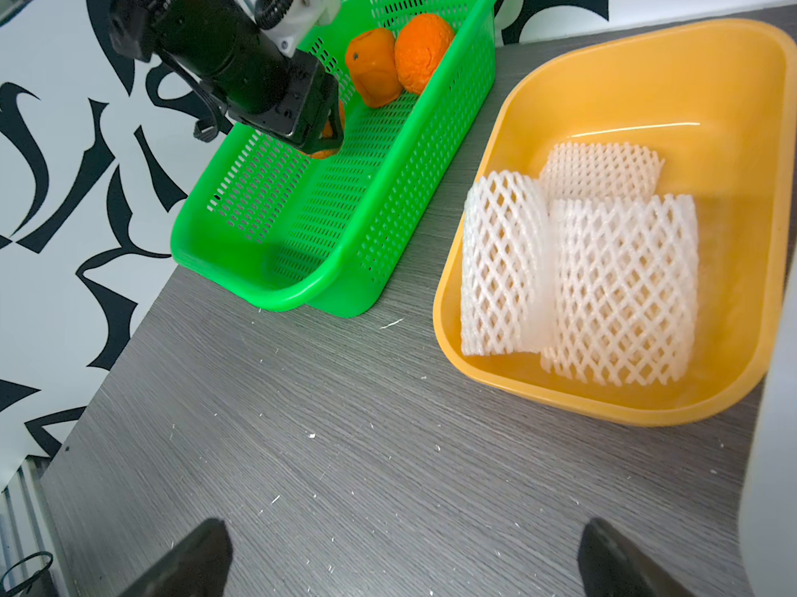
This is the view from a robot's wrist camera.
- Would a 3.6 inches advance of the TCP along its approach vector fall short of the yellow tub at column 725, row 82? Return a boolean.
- True
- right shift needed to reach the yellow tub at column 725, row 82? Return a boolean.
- True
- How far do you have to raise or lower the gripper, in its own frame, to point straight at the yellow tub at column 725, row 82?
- 4.5 inches up
